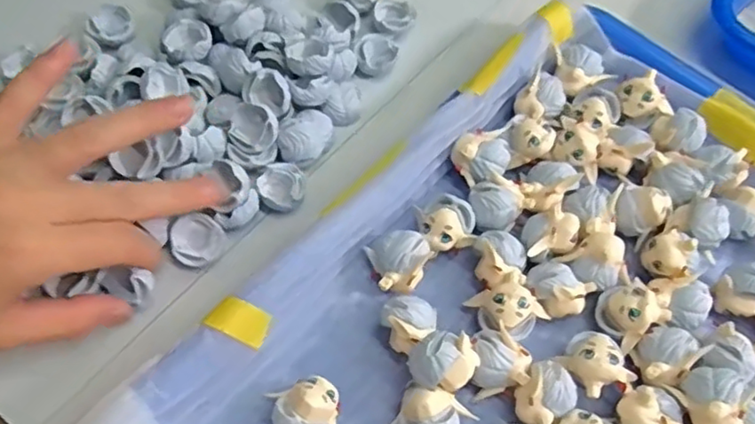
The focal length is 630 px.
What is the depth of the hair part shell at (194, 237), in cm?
29.4
